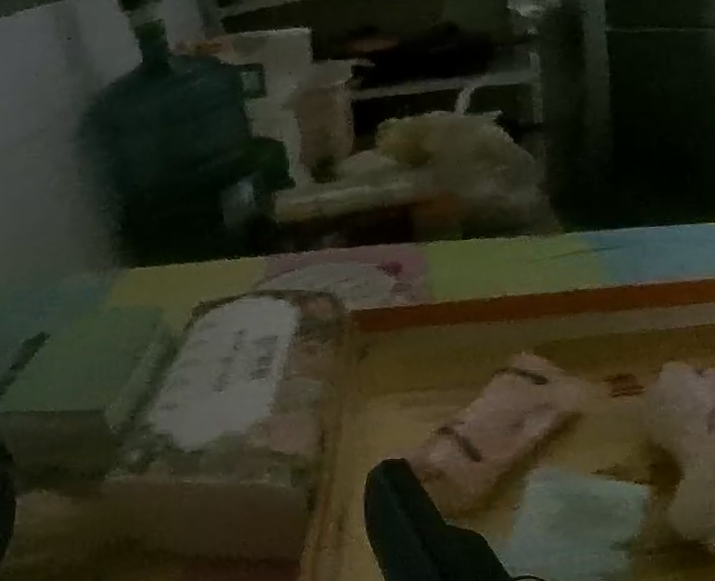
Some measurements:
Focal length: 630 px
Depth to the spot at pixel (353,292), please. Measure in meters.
0.441 m
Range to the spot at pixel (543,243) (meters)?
0.473 m
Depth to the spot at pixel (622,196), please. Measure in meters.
1.894 m
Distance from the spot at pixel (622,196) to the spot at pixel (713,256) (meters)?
1.609 m
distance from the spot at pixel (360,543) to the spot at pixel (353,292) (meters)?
0.215 m
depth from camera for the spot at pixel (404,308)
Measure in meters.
0.353 m
